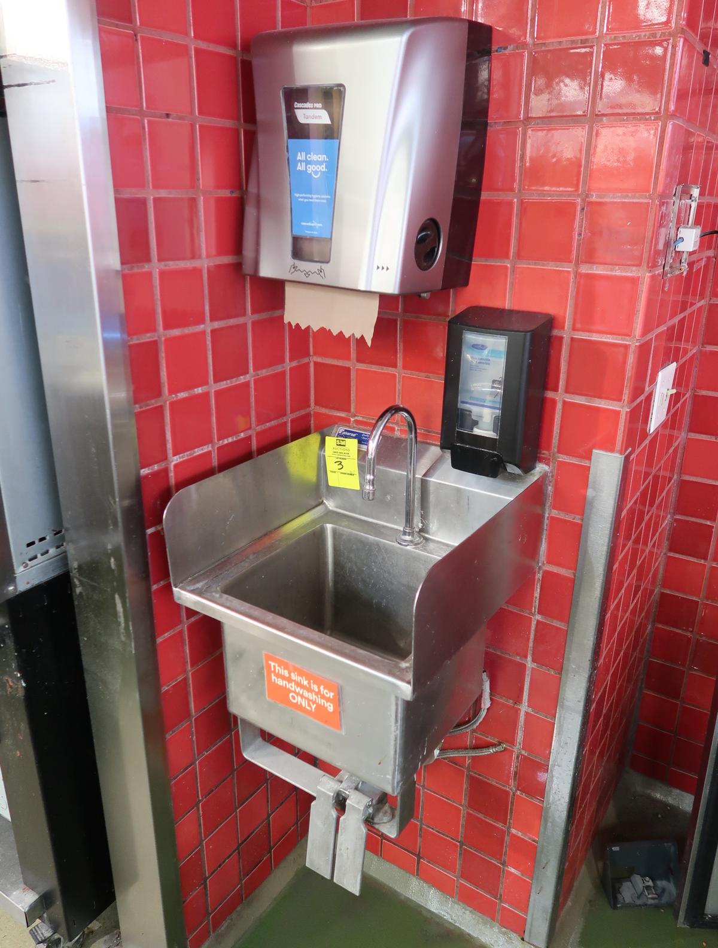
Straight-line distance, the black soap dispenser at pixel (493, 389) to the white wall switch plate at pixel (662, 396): 0.33 meters.
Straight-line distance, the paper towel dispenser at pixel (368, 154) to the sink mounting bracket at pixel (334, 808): 0.95 meters.
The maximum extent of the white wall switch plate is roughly 0.12 meters.
